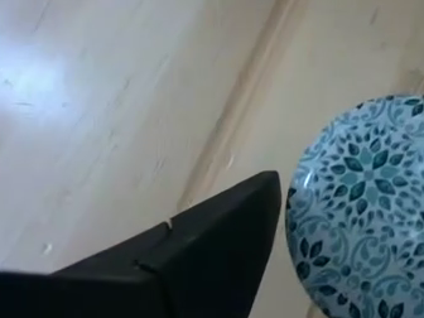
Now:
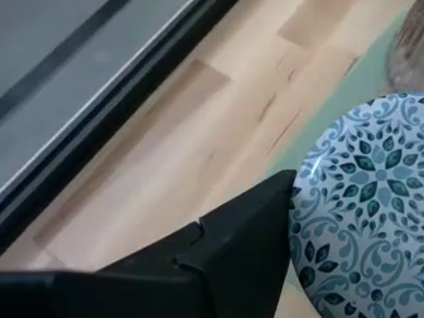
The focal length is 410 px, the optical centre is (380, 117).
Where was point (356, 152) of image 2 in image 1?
moved
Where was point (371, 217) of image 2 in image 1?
moved
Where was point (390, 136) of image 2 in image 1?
moved
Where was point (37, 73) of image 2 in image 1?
out of view
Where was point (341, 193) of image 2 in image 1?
moved
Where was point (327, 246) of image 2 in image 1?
moved
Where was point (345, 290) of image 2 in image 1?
moved
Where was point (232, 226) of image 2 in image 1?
on the gripper
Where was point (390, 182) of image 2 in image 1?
moved
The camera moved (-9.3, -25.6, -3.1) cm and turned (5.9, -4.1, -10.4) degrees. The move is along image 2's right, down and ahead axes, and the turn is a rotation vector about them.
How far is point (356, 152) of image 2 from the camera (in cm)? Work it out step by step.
Same point in image 1: it moved, so can't triangulate
Depth by eye ≈ 9.7 cm
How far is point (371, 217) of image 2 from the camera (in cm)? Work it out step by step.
Same point in image 1: it moved, so can't triangulate
Depth by eye ≈ 9.0 cm
